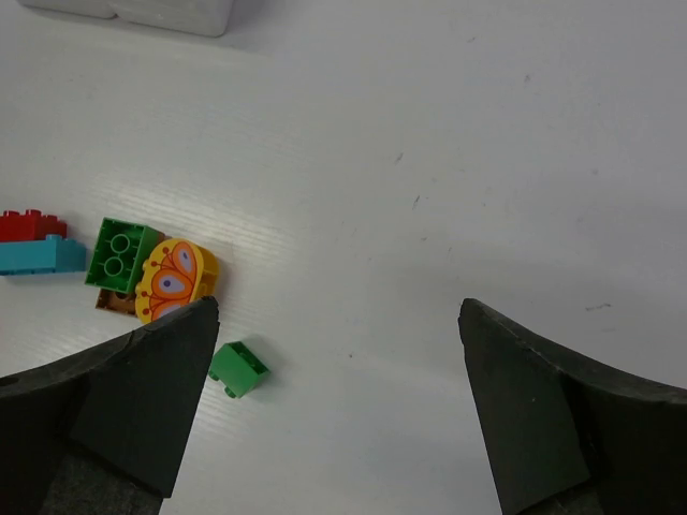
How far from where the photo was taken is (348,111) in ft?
1.078

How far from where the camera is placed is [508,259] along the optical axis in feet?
1.008

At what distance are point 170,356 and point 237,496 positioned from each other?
0.227 metres

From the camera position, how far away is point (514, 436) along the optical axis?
99mm

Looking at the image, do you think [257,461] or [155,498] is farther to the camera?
[257,461]

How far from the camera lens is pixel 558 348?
0.316ft

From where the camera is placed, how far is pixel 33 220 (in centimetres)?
29.0

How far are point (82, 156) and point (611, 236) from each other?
409 millimetres

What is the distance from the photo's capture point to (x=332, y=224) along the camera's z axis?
1.034 ft

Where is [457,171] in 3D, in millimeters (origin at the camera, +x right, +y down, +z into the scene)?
(80, -64, 319)

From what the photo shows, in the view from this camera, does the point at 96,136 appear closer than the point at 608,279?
No

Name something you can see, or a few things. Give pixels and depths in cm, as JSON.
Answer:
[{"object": "small green brick", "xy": [238, 368], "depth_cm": 27.1}]

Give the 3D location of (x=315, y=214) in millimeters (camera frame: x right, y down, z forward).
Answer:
(-28, -31, 317)

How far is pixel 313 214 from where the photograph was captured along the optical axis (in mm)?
317

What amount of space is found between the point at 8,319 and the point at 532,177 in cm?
40.7

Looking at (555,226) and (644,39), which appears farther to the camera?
(644,39)

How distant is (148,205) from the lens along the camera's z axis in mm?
321

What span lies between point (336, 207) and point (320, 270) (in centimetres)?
4.9
